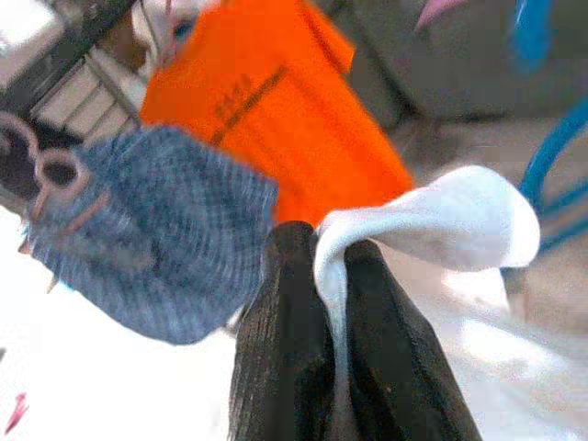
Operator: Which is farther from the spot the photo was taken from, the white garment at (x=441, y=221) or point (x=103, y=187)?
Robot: Point (x=103, y=187).
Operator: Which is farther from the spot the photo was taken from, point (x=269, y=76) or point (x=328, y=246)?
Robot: Point (x=269, y=76).
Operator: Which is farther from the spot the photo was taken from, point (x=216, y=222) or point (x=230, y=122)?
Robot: Point (x=230, y=122).
